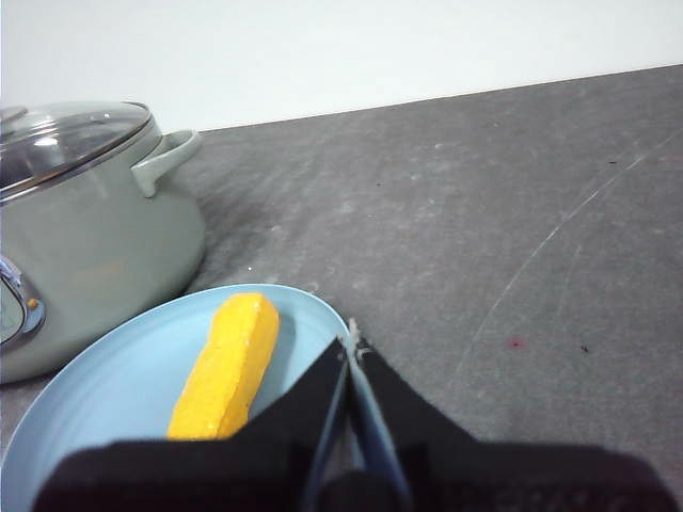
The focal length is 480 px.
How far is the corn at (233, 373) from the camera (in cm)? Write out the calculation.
Actual span ≈ 4.1 cm
Edges: (197, 358), (261, 385)
Apparent span = sqrt((261 - 197)^2 + (385 - 358)^2) = 69 px
Distance = focal length * actual span / apparent span = 480 * 4.1 / 69 = 28.5 cm
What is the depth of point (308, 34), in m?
0.724
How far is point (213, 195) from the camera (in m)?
0.590
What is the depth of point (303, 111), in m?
0.797
